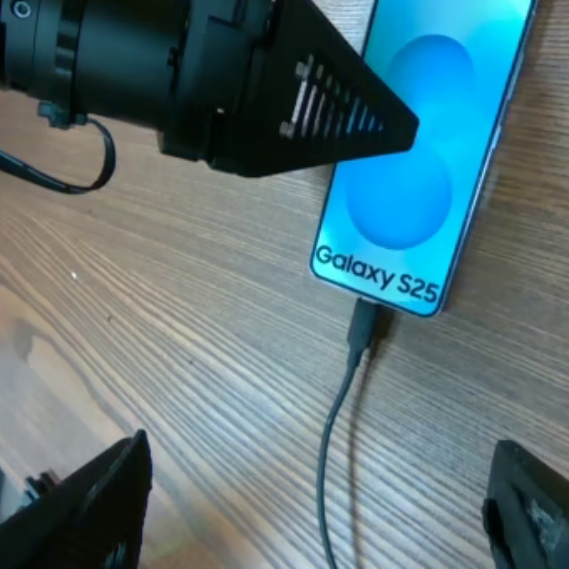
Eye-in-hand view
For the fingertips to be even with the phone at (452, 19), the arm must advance 183 mm.
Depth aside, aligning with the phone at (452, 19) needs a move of 56 mm to the right and 71 mm up.
